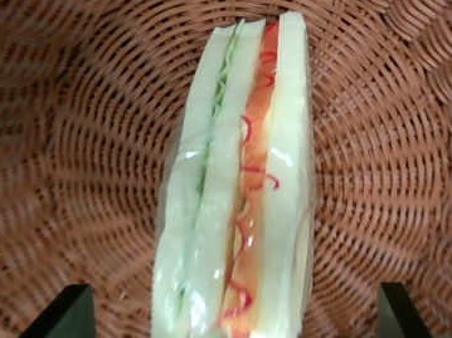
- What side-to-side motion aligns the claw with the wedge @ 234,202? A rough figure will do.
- left: 1 cm
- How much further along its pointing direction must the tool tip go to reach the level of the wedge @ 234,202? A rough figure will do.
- 2 cm
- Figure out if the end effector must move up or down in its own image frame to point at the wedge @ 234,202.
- up
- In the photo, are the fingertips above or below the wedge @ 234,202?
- below
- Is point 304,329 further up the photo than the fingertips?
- no
